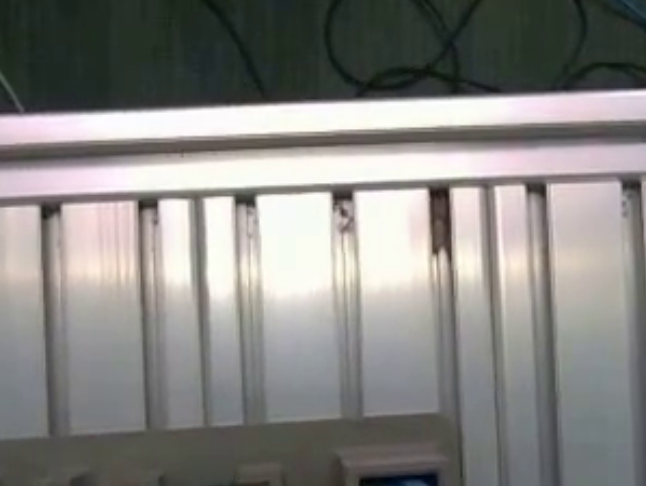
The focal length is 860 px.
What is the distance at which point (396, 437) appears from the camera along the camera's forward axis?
33.2 cm

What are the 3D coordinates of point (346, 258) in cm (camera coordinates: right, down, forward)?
(1.0, 0.7, 35.9)

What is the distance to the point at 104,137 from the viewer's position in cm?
35.8

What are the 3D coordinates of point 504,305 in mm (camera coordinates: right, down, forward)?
(74, 26, 351)

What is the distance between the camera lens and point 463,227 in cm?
35.6

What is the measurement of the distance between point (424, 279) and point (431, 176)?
0.140 feet

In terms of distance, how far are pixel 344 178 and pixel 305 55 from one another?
2.986 feet

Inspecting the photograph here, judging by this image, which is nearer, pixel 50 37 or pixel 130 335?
pixel 130 335

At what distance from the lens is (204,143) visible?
0.363m

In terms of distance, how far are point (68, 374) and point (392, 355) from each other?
0.133m

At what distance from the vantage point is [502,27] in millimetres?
1246

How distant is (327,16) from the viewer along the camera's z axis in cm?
124.5

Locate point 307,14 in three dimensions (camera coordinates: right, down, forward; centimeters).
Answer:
(-2.1, -31.7, 124.5)

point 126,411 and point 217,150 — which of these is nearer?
point 126,411

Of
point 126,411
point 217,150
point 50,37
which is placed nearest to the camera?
point 126,411

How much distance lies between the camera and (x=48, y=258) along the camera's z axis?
357 mm

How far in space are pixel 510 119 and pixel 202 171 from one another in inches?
5.07

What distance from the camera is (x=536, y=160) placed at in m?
0.360

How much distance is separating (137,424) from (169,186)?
0.321ft

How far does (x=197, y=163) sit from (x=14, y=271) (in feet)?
0.286

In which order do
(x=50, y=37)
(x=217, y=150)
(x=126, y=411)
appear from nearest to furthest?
(x=126, y=411)
(x=217, y=150)
(x=50, y=37)

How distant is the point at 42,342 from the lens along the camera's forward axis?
34.7 cm
